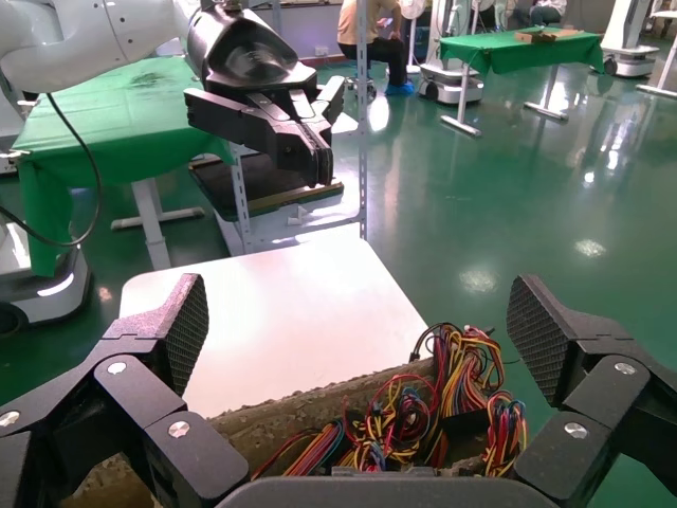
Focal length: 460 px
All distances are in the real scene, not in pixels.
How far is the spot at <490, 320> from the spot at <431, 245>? roughly 0.54 m
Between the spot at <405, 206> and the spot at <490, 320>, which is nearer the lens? the spot at <490, 320>
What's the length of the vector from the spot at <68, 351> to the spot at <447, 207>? roughly 1.87 m
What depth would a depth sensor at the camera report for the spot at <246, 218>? roughly 1.63 m
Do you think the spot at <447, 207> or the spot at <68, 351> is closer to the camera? the spot at <68, 351>
